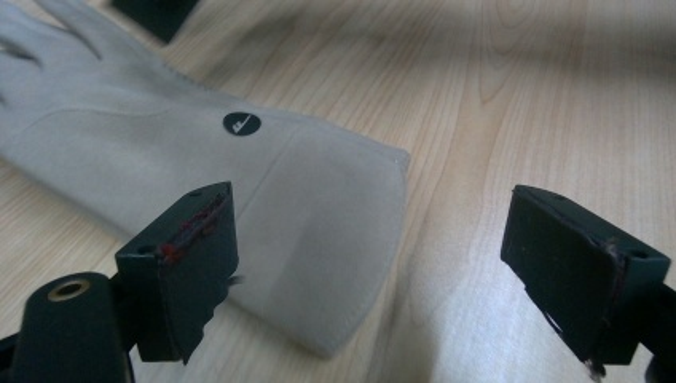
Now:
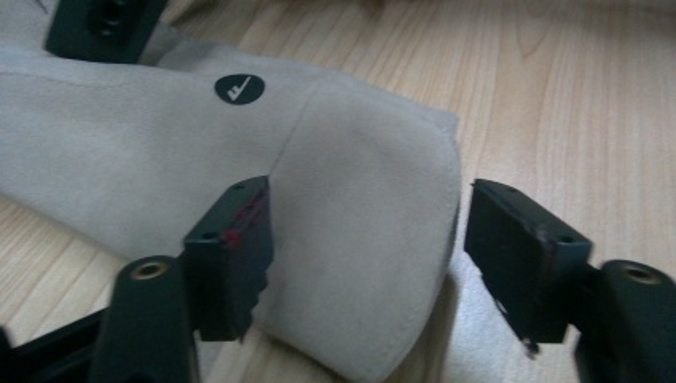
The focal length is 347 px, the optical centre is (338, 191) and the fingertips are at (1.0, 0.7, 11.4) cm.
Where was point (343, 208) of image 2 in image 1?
[313, 215]
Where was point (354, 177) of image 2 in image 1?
[324, 191]
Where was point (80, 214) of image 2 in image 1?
[122, 215]
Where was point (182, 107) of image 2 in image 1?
[197, 135]
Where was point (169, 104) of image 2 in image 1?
[188, 133]
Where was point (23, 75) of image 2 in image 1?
[81, 111]
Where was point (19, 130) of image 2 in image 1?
[80, 151]
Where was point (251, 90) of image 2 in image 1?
[250, 125]
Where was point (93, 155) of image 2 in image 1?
[131, 170]
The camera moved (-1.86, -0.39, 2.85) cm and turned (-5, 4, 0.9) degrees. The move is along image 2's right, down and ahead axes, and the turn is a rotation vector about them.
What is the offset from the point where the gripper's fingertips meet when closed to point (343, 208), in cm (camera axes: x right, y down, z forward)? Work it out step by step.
In image 1: (313, 215)
Lens distortion: small
Corrected for the turn = (313, 215) rotated by (5, -4, -0.9) degrees = (289, 185)
Parallax in x = 289 - 343 = -54 px
Pixels from centre = 289 - 338 = -49 px
Depth = (focal length * move right - pixels from centre * move ahead) / parallax = (347 * (-1.86) - (-49) * 2.85) / (-54) = (-645.42 - (-139.65)) / (-54) = -505.77 / (-54) = 9.4 cm
Right of the camera = (x - centre x) * depth / focal length = (343 - 338) * 9.4 / 347 = 0.1 cm
Down from the camera = (y - centre y) * depth / focal length = (208 - 191) * 9.4 / 347 = 0.5 cm
From the fingertips = (right, down, depth) - fingertips = (0.1, 0.5, 9.4) - (1.0, 0.7, 11.4) = (-0.9, -0.2, -2.0) cm
Between the fingers? yes
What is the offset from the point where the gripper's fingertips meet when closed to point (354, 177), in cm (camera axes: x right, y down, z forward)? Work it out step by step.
In image 1: (324, 191)
Lens distortion: small
Corrected for the turn = (324, 191) rotated by (5, -4, -0.9) degrees = (299, 161)
Parallax in x = 299 - 354 = -55 px
Pixels from centre = 299 - 338 = -39 px
Depth = (focal length * move right - pixels from centre * move ahead) / parallax = (347 * (-1.86) - (-39) * 2.85) / (-55) = (-645.42 - (-111.15)) / (-55) = -534.27 / (-55) = 9.7 cm
Right of the camera = (x - centre x) * depth / focal length = (354 - 338) * 9.7 / 347 = 0.4 cm
Down from the camera = (y - centre y) * depth / focal length = (177 - 191) * 9.7 / 347 = -0.4 cm
From the fingertips = (right, down, depth) - fingertips = (0.4, -0.4, 9.7) - (1.0, 0.7, 11.4) = (-0.6, -1.1, -1.7) cm
Between the fingers? maybe
